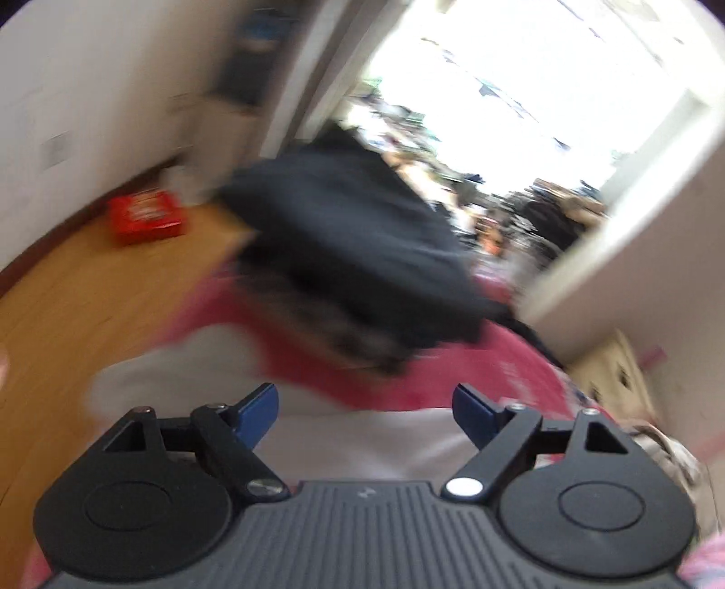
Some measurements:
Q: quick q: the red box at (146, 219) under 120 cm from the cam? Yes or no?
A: Yes.
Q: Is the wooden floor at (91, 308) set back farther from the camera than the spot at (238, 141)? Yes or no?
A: No.
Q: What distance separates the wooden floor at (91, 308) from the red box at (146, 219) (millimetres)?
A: 345 mm.
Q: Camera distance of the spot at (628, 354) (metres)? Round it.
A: 1.30 m.
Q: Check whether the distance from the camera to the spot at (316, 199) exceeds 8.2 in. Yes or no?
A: Yes.
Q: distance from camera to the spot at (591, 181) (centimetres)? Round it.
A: 166 cm.
